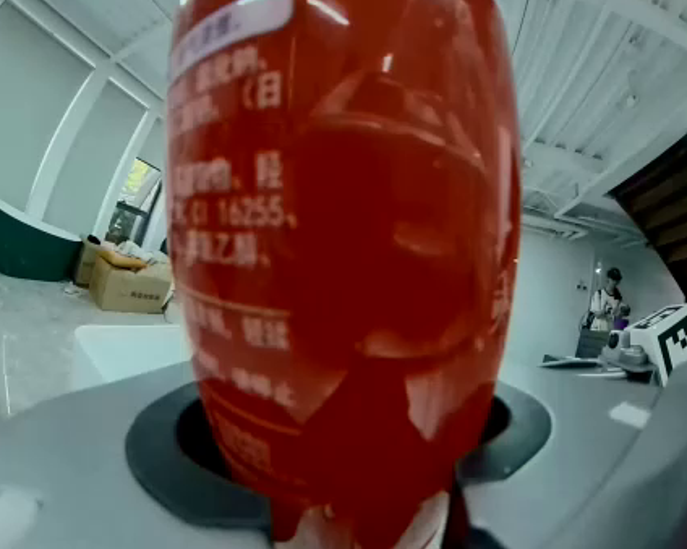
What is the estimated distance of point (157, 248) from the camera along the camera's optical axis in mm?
3364

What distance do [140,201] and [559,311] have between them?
6691 mm

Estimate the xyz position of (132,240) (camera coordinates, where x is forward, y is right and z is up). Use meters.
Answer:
(3.207, -3.429, 0.438)

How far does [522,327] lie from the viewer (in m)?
3.182

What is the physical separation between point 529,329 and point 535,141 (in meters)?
2.624

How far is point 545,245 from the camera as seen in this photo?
3.195m

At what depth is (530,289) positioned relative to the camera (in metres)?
3.202

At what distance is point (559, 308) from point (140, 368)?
4.625m

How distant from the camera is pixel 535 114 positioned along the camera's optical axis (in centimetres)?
155.4

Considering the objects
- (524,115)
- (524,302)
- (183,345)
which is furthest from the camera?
(524,302)

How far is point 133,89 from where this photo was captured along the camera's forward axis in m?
2.046

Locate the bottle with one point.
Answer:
(352,230)

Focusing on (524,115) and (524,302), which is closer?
(524,115)

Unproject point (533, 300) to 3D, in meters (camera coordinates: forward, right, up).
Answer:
(3.176, 2.835, -0.472)

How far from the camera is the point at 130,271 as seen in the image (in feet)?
6.766

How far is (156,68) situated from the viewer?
6.323 ft

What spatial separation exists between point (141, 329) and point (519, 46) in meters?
2.793

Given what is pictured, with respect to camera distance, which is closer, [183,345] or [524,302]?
[183,345]
